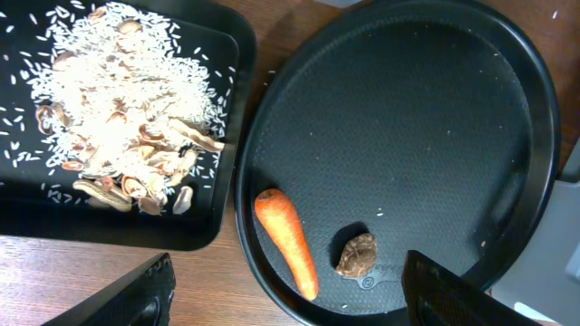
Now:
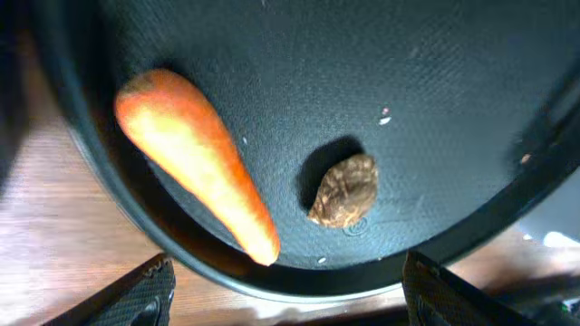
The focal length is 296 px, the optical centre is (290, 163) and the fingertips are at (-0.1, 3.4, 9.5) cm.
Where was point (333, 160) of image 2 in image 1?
[350, 236]
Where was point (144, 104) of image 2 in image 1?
[270, 204]
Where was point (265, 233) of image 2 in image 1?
[311, 276]
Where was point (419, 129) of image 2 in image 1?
[401, 220]
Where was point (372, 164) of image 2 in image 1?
[372, 238]
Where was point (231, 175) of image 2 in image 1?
[298, 238]
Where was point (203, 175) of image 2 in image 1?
[285, 237]
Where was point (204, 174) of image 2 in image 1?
[286, 237]
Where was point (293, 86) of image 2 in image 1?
[329, 196]
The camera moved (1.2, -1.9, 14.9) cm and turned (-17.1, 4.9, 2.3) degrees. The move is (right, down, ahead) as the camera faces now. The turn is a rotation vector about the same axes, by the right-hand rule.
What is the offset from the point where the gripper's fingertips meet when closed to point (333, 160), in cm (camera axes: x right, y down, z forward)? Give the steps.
Same point in image 1: (350, 236)
Lens distortion: small
Corrected for the turn = (350, 236) rotated by (17.1, -4.9, -2.3) degrees = (324, 144)
Disparity in y = 144 - 160 = -16 px
Pixels from centre = 144 - 163 = -19 px
Depth = (focal length · move down - pixels from centre · move ahead) / disparity = (296 · (-1.9) - (-19) · 14.9) / (-16) = (-562.4 - (-283.1)) / (-16) = -279.3 / (-16) = 17.5 cm
Right of the camera = (x - centre x) · depth / focal length = (333 - 290) · 17.5 / 296 = 2.5 cm
Down from the camera = (y - centre y) · depth / focal length = (160 - 163) · 17.5 / 296 = -0.2 cm
From the fingertips = (right, down, depth) - fingertips = (2.5, -0.2, 17.5) - (-0.1, 3.4, 9.5) = (2.6, -3.6, 8.0) cm
Would closing now pinch that exact spot? no
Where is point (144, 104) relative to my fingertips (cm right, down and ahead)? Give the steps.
Same point in image 1: (270, 204)
Lens distortion: small
Corrected for the turn = (270, 204) rotated by (17.1, -4.9, -2.3) degrees = (244, 116)
Disparity in x = 244 - 144 = 100 px
Pixels from centre = 244 - 290 = -46 px
Depth = (focal length · move right - pixels from centre · move ahead) / disparity = (296 · 1.2 - (-46) · 14.9) / 100 = (355.2 - (-685.4)) / 100 = 1040.6 / 100 = 10.4 cm
Right of the camera = (x - centre x) · depth / focal length = (144 - 290) · 10.4 / 296 = -5.1 cm
Down from the camera = (y - centre y) · depth / focal length = (104 - 163) · 10.4 / 296 = -2.1 cm
From the fingertips = (right, down, depth) - fingertips = (-5.1, -2.1, 10.4) - (-0.1, 3.4, 9.5) = (-5.0, -5.5, 0.9) cm
Would closing now pinch that exact spot? no
